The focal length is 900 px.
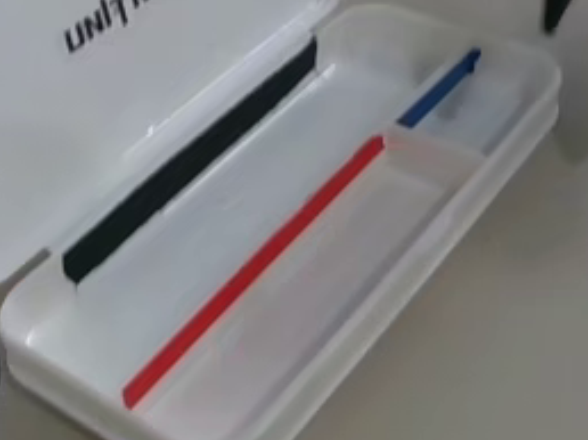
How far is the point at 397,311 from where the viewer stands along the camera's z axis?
0.250 meters

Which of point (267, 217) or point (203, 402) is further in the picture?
point (267, 217)

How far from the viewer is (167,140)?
28.9cm

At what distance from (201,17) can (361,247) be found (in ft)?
0.297

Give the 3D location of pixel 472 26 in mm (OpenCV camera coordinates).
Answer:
(68, -73, 356)

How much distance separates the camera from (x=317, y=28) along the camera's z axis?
0.339 metres

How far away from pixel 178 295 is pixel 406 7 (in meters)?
0.170

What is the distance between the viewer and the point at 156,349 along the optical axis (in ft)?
0.807

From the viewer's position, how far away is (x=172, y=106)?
29.1 cm

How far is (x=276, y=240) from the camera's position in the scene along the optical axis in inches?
10.85

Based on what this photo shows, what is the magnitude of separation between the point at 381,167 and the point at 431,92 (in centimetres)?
3.4

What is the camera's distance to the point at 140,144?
28.4 centimetres

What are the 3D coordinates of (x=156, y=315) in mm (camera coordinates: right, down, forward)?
(-40, 28, 256)

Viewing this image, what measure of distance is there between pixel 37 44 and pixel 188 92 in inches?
2.32

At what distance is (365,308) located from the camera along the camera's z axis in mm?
237

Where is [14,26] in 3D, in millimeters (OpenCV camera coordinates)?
(-75, -52, 243)

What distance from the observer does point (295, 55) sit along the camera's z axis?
32.1cm

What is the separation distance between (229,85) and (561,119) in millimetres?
111

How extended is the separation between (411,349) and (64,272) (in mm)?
102
